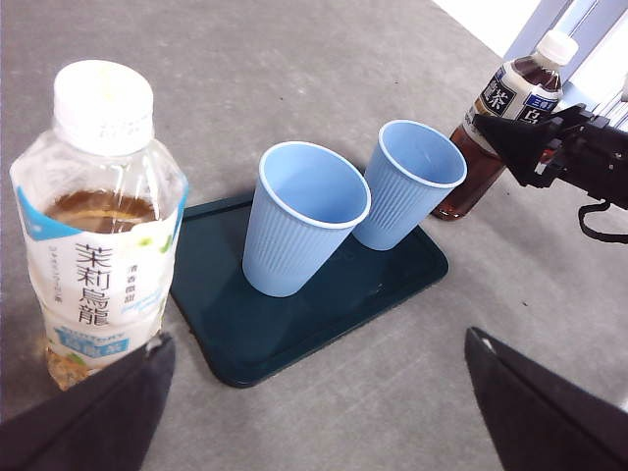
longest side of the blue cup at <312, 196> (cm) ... 12
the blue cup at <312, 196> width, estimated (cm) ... 7
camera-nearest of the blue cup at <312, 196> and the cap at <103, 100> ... cap
